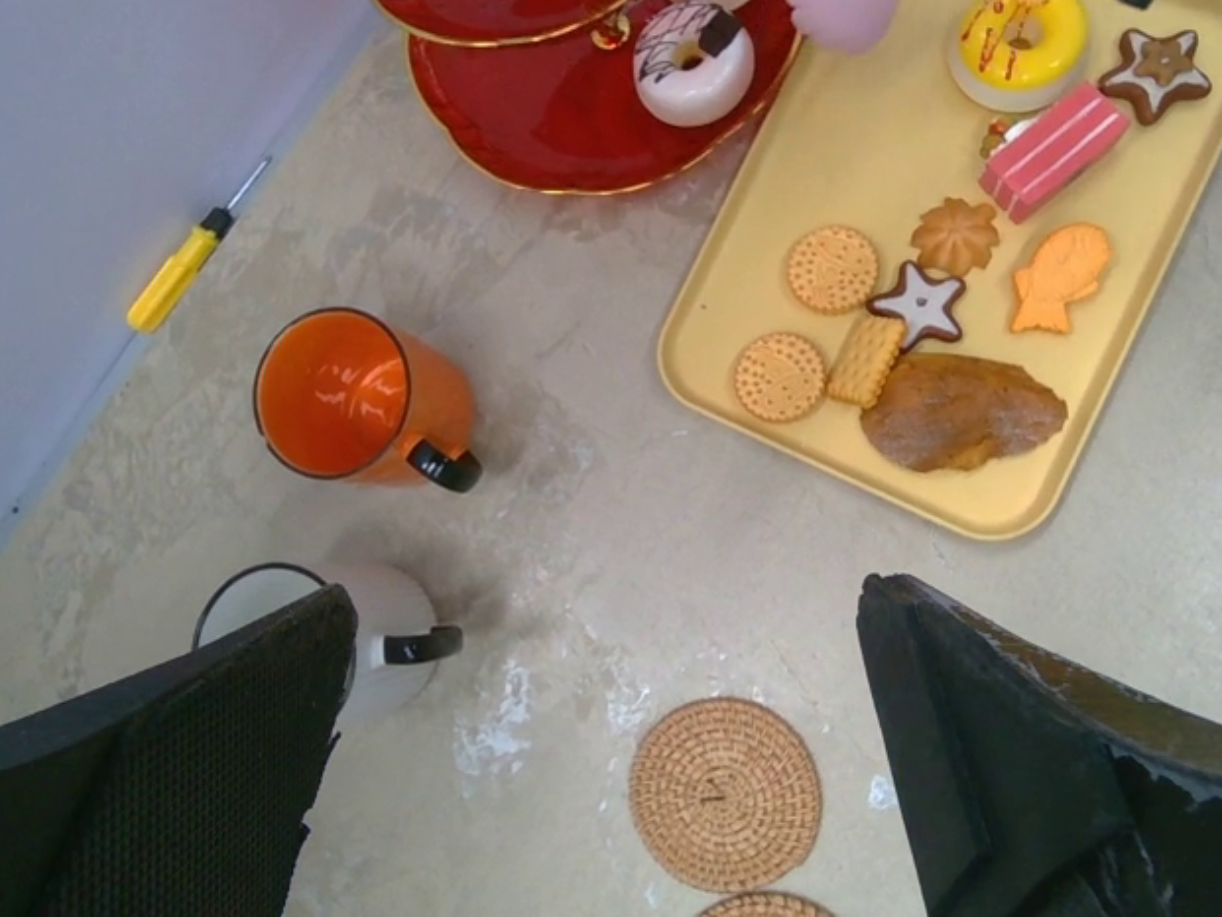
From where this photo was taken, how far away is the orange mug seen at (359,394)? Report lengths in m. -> around 0.490m
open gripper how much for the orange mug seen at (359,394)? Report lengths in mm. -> around 113mm
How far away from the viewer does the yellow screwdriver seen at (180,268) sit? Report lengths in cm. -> around 54.9cm
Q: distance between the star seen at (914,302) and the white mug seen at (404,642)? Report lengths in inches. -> around 12.1in
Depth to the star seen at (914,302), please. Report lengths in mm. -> around 441mm
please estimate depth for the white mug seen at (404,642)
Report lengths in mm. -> around 397mm
